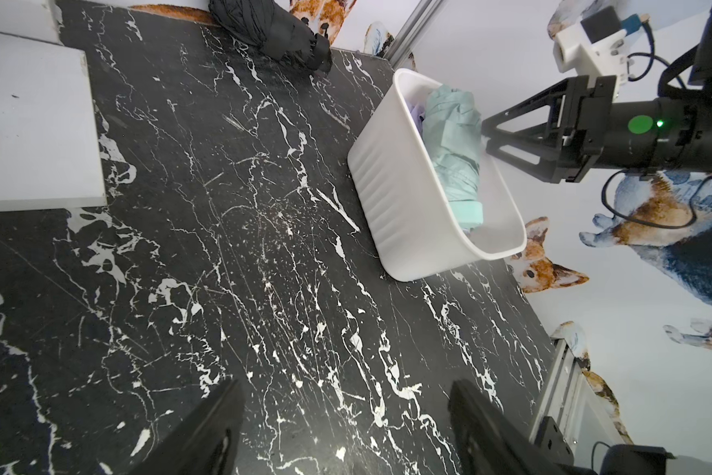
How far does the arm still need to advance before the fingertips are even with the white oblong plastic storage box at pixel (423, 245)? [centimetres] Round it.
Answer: Looks like 21 centimetres.
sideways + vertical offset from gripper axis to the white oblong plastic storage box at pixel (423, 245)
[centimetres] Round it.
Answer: It's 8 centimetres right and 6 centimetres down in the gripper's frame.
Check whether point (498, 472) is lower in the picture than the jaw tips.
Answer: Yes.
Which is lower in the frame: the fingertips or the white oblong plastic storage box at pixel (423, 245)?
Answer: In the frame, the fingertips appear lower than the white oblong plastic storage box at pixel (423, 245).
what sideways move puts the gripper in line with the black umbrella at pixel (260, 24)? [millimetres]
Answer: That's 115 millimetres left.
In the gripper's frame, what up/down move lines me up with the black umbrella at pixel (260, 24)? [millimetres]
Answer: The TCP, moving up or down in the gripper's own frame to center on the black umbrella at pixel (260, 24), needs to go 161 millimetres up.
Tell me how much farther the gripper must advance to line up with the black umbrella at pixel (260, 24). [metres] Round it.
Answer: Close to 0.38 metres.
